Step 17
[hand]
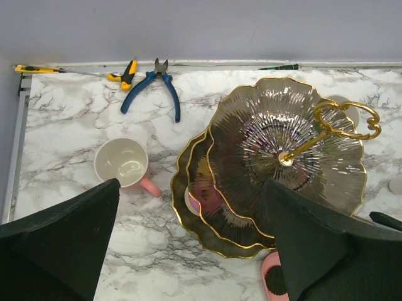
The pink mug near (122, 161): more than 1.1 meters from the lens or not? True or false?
False
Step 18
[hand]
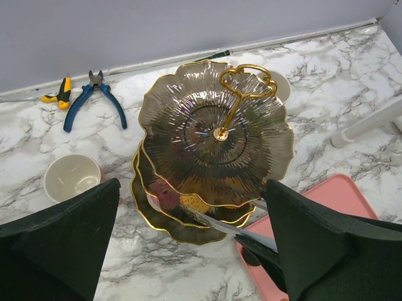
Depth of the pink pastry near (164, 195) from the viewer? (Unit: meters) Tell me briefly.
I'd estimate 0.346 meters.
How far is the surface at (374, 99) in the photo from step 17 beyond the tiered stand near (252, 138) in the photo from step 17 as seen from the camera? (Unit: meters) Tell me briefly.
The gap is 0.329 meters.
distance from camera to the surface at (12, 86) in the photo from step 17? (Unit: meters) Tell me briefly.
I'd say 0.516 meters.
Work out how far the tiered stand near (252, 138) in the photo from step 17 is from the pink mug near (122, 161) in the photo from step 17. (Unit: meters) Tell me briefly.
Roughly 0.288 meters.
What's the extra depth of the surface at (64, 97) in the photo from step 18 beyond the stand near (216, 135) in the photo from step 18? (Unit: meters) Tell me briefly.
The gap is 0.220 meters.
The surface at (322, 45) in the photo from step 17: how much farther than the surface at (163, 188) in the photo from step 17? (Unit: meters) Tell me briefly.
By about 0.087 meters.
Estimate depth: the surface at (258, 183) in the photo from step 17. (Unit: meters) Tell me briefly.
The surface at (258, 183) in the photo from step 17 sits about 0.243 meters away.
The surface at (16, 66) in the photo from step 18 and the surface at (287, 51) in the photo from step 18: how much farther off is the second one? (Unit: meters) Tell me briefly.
Roughly 0.183 meters.
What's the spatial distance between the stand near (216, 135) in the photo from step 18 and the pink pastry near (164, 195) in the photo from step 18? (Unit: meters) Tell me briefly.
approx 0.122 meters
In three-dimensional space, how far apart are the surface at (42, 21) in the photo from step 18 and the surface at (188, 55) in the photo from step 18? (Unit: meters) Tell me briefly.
Around 0.306 meters.
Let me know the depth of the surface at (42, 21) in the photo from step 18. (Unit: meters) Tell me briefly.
Close to 0.411 meters.
